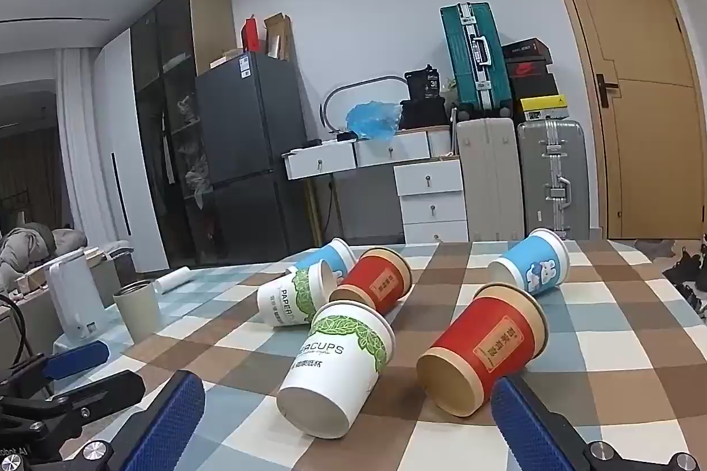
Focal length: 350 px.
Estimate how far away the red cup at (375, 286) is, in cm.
39.3
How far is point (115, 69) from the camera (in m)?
3.024
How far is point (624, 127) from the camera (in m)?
2.209
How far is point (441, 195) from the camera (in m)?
2.225
